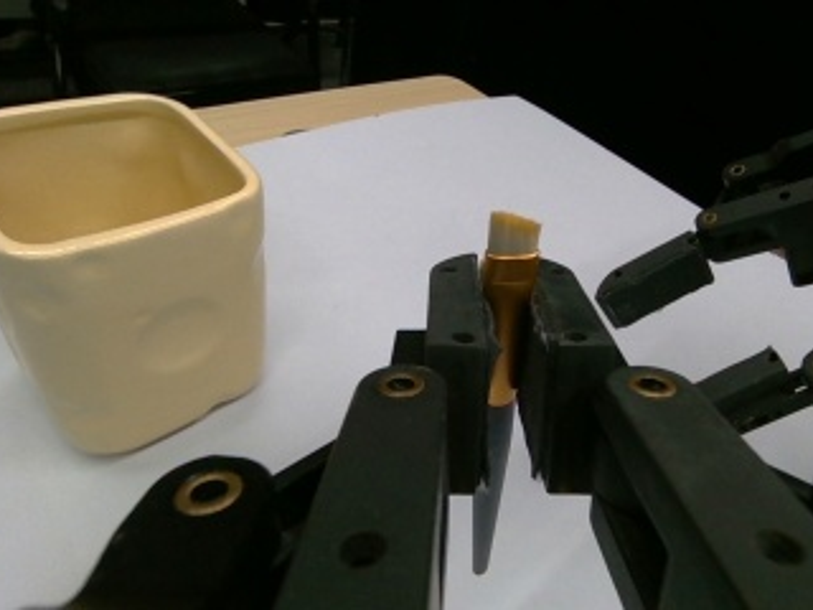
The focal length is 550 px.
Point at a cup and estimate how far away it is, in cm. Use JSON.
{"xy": [100, 268], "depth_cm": 15.8}
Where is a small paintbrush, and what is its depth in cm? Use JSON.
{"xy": [506, 316], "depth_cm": 10.4}
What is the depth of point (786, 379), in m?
0.152
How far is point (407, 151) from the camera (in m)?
0.451
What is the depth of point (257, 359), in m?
0.240
